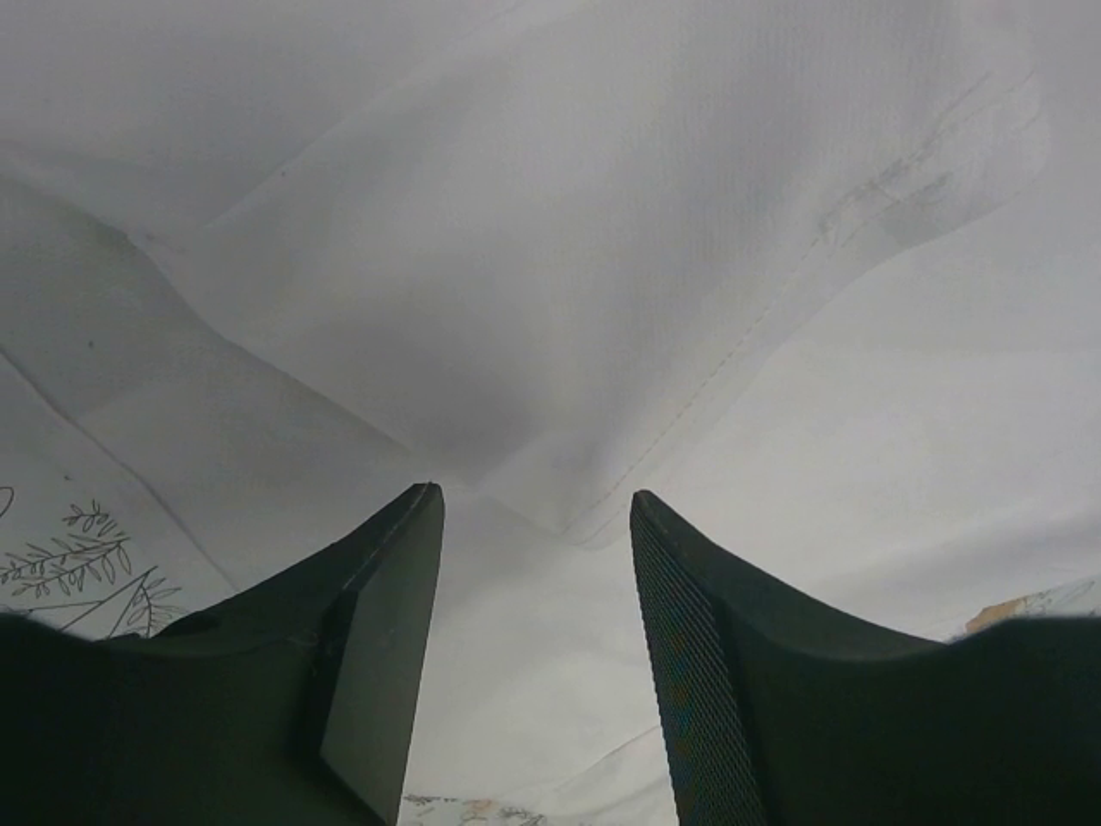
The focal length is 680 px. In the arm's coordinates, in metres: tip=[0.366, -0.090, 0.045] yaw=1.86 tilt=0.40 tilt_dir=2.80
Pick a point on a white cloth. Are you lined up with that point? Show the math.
White cloth: at (528, 231)
Spot straight below the gripper: (503, 425)
Offset right in the image ≈ 0.007 m
Offset up in the image ≈ 0.050 m
Image right, in the arm's axes = (cos(yaw), sin(yaw)) = (cos(1.86), sin(1.86)) = (-0.285, 0.958)
Image up, in the arm's axes = (-sin(yaw), cos(yaw)) = (-0.958, -0.285)
Move = offset right * image right + offset up * image up = 0.007 * (-0.285, 0.958) + 0.050 * (-0.958, -0.285) = (-0.050, -0.008) m
New position = tip + move = (0.366, -0.090) + (-0.050, -0.008) = (0.316, -0.098) m
Distance to move = sqrt((-0.050)^2 + (-0.008)^2) = 0.051 m
Lined up (within 0.02 m)? 0.051 >= 0.02, so no
